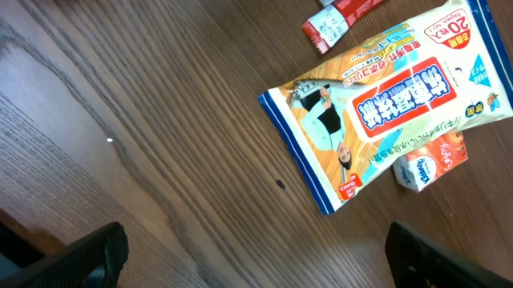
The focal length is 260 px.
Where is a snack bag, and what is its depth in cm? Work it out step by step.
Pixel: (421, 87)
Edges: (366, 40), (423, 145)
Apparent size = sqrt((423 - 366)**2 + (145 - 40)**2) = 119 px
Real size ~ 11.2 cm
Distance from the camera = focal length * real size / apparent size = 260 * 11.2 / 119 = 24.5 cm
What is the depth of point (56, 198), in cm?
23.2
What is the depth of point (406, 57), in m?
0.235
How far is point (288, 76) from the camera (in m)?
0.250
